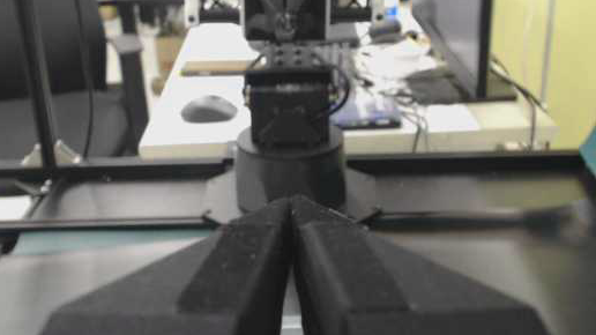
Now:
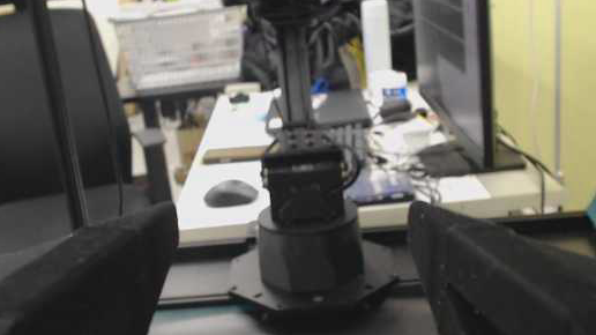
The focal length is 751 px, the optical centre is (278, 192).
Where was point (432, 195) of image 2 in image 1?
[419, 123]
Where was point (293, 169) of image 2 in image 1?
[278, 88]
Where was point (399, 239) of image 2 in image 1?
[382, 169]
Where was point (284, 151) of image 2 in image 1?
[269, 68]
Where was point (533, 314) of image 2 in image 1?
on the gripper
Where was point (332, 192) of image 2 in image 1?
[317, 116]
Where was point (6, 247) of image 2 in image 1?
out of view
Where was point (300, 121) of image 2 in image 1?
[289, 37]
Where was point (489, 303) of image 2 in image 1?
on the gripper
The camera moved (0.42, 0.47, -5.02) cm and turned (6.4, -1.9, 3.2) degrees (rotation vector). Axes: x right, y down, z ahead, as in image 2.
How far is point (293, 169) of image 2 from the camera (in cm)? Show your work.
Match in image 1: (278, 88)
Lens distortion: small
Without the rotation = (278, 88) rotated by (-6.4, 1.9, -3.2) degrees = (299, 172)
Disparity in x = 299 - 293 = 6 px, too small to triangulate
Depth ≈ 72.3 cm
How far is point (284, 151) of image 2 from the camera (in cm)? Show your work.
Match in image 1: (269, 68)
Lens distortion: small
Without the rotation = (269, 68) rotated by (-6.4, 1.9, -3.2) degrees = (289, 153)
Disparity in x = 289 - 284 = 5 px, too small to triangulate
Depth ≈ 72.3 cm
